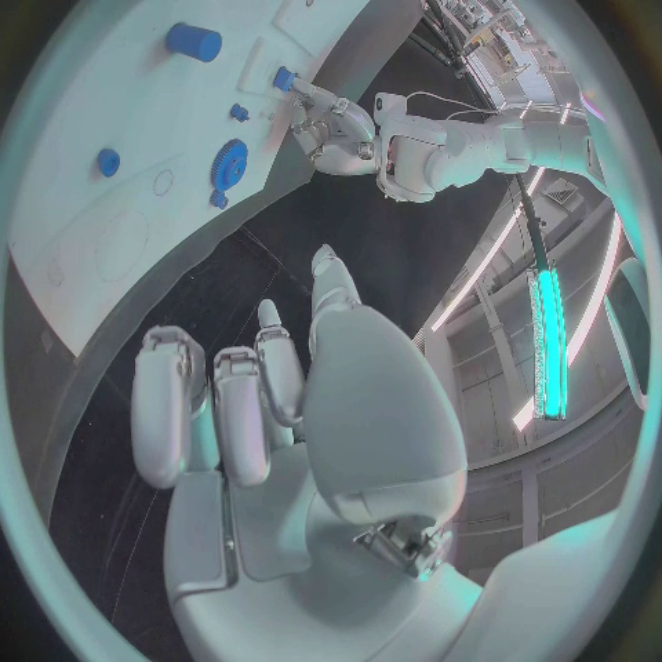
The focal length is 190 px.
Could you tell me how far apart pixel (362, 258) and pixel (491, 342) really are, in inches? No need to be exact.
94 in.
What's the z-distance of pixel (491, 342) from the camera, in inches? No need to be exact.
77 in.
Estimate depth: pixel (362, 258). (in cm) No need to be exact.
93 cm.
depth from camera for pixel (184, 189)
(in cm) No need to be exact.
16 cm.
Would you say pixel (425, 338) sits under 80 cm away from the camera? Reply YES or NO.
NO.
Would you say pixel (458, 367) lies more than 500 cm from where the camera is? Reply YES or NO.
NO.
